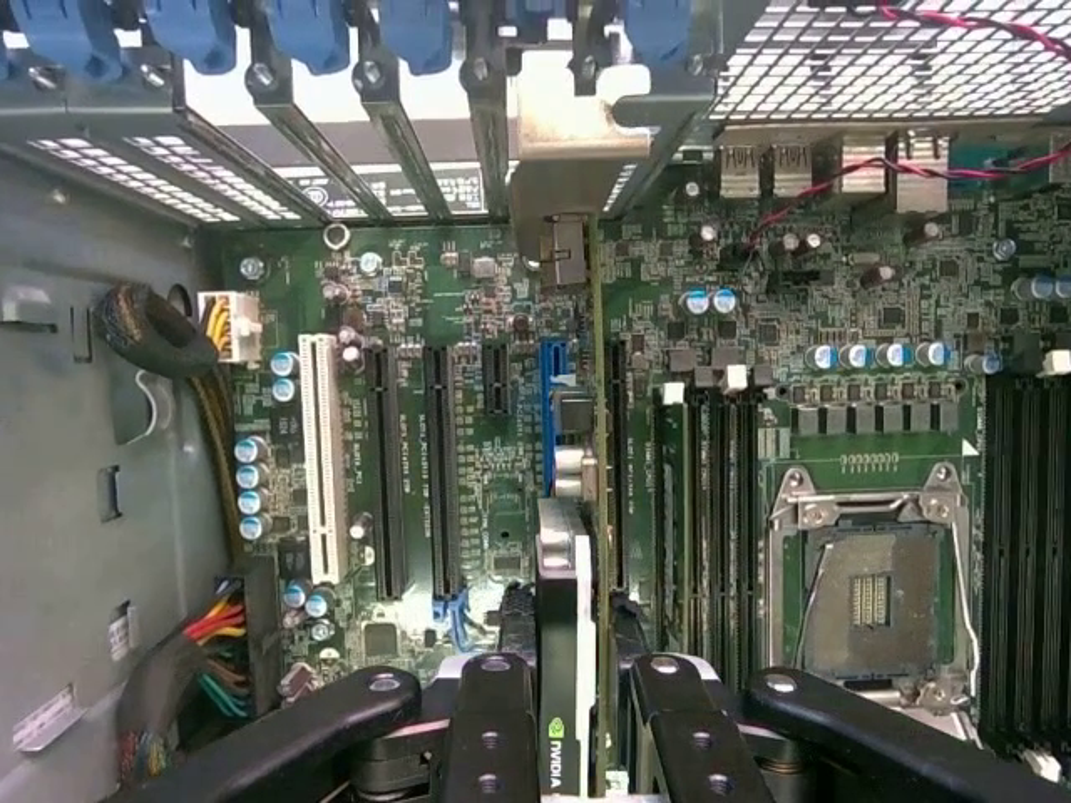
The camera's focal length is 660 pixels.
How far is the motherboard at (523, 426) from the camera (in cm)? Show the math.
Actual span: about 27.4 cm
Edges: (238, 415), (984, 445)
Span in the image = sqrt((984 - 238)^2 + (445 - 415)^2) = 747 px
Distance = focal length * actual span / span in the image = 660 * 27.4 / 747 = 24.2 cm
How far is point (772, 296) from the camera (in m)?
0.24
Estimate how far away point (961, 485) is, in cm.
24.4
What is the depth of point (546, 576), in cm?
13.3
